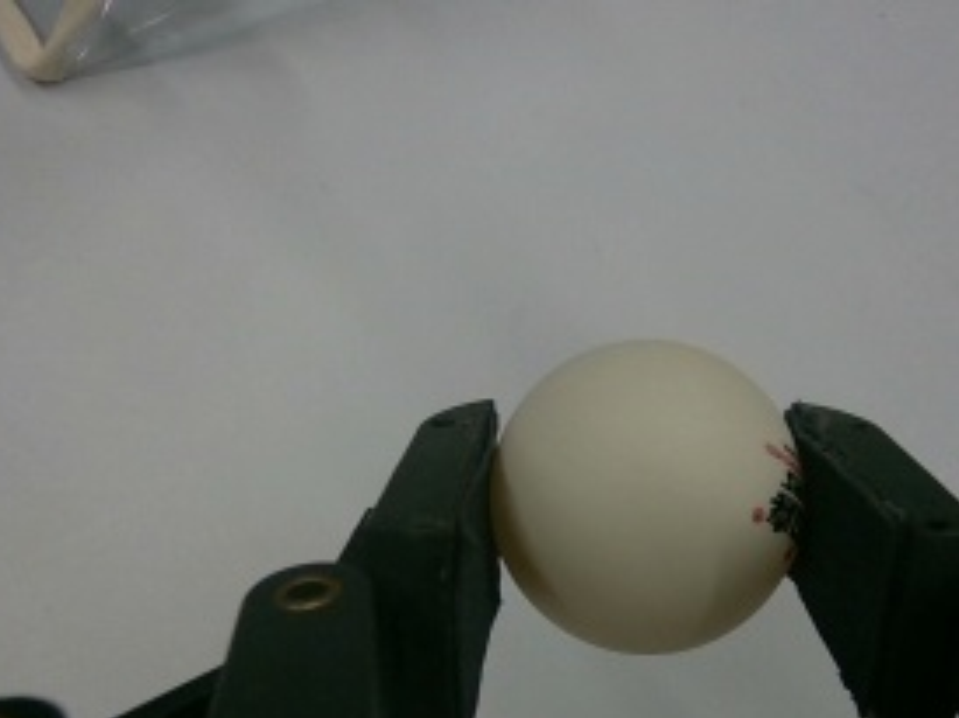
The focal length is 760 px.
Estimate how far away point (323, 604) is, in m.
0.068
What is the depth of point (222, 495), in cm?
19.7
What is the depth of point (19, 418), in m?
0.199
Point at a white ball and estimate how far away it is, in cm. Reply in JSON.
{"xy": [645, 495], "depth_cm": 8.2}
